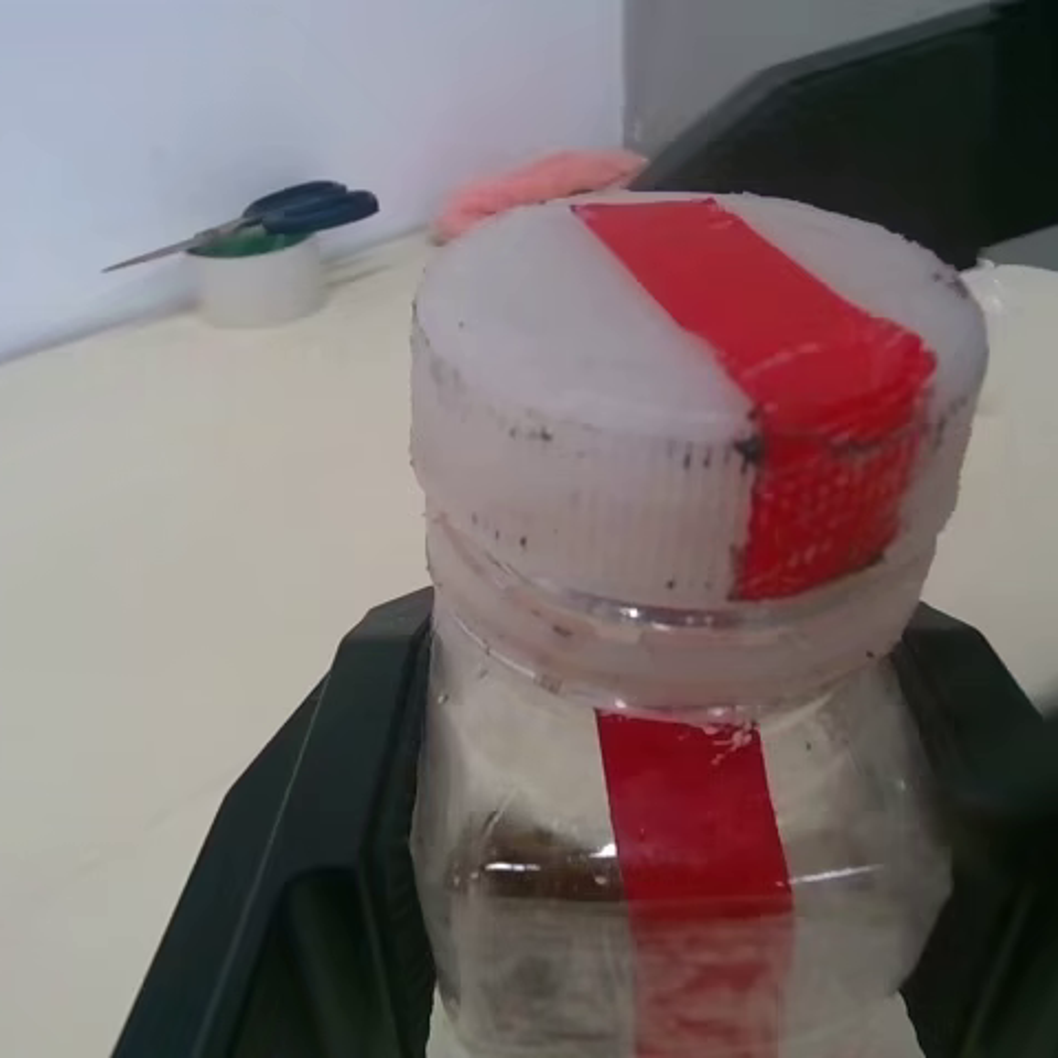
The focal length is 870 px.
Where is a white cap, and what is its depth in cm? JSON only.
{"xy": [594, 441], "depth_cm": 5.3}
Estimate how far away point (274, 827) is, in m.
0.062
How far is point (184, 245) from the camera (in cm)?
54.9
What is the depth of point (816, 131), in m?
0.087
